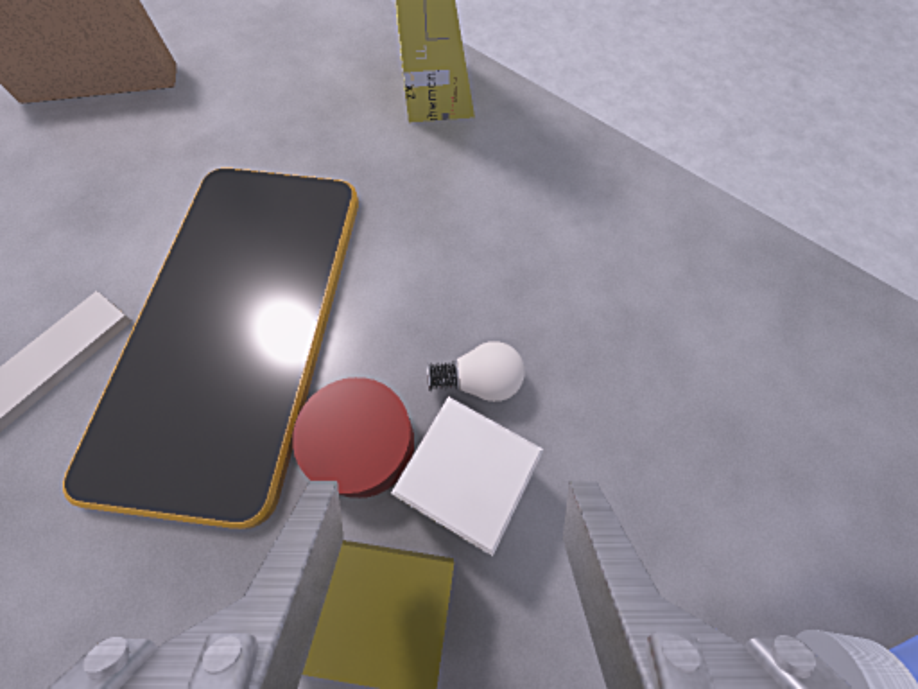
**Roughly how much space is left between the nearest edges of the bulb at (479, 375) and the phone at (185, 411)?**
0.05 m

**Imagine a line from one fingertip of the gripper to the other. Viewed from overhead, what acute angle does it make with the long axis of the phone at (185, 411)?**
83 degrees

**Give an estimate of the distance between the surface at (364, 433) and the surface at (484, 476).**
0.05 m

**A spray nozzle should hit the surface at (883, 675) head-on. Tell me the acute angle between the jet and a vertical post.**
35 degrees

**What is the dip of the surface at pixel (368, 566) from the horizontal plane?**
0 degrees

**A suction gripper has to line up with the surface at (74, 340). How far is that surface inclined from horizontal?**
0 degrees

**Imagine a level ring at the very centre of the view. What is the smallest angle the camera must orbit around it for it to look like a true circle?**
23 degrees

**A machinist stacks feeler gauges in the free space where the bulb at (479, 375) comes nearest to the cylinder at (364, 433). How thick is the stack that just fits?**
0.01 m

